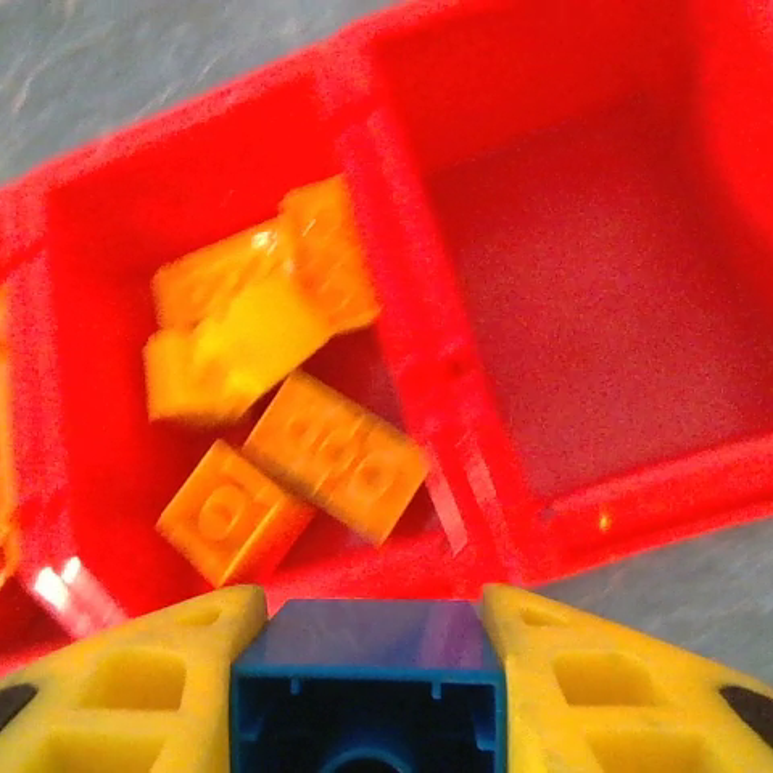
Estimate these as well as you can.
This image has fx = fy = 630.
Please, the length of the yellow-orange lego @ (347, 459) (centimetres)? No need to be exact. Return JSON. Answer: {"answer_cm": 6}
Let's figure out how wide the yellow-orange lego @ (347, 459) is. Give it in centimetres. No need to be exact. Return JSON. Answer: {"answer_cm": 4}
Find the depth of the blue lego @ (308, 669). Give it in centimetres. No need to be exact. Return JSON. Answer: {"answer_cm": 7}
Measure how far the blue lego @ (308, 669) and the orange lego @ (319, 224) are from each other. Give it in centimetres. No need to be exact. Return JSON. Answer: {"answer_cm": 20}
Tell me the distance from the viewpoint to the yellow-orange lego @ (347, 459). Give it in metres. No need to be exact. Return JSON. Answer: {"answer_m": 0.22}
